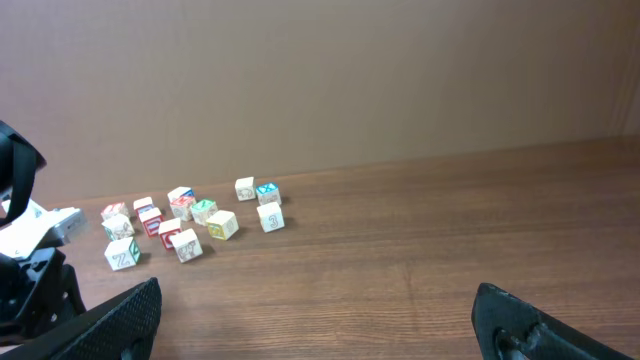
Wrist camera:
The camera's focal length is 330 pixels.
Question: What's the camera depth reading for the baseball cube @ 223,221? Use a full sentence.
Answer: In camera coordinates, the baseball cube @ 223,221 has a depth of 46.2 centimetres.

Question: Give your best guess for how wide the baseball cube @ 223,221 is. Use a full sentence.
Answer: For the baseball cube @ 223,221, the width is 4.2 centimetres.

